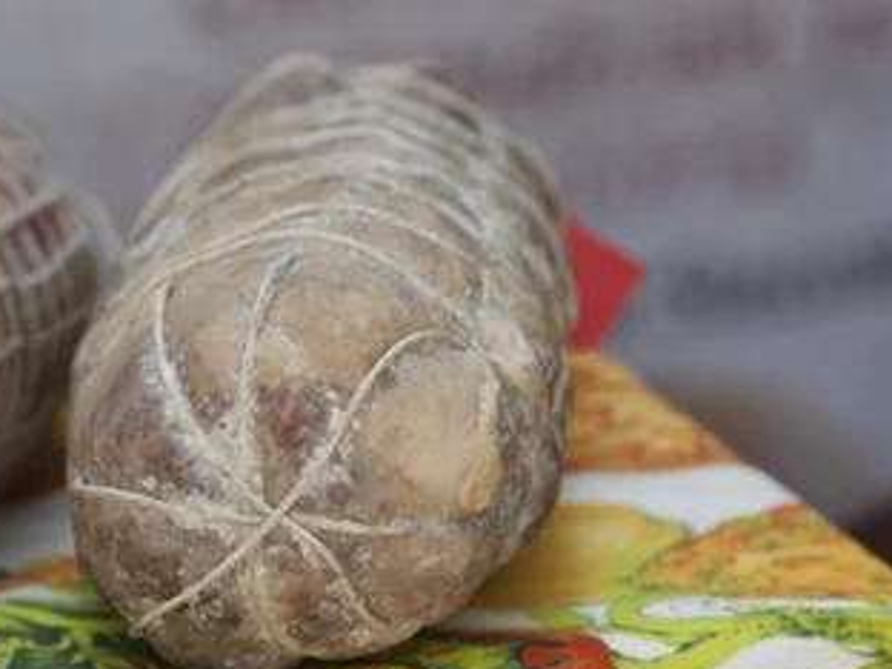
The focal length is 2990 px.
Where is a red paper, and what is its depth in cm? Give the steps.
Position in the image: (601, 284)
Opposite edges: (593, 233), (601, 347)
Span in pixels = √((601 − 593)² + (347 − 233)²) = 114 px
Physical span ≈ 4.1 cm
Depth = focal length × physical span ÷ span in pixels = 2990 × 4.1 ÷ 114 = 107.5 cm
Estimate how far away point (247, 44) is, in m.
1.327
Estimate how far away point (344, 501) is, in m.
0.722
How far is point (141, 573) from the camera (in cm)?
74.5
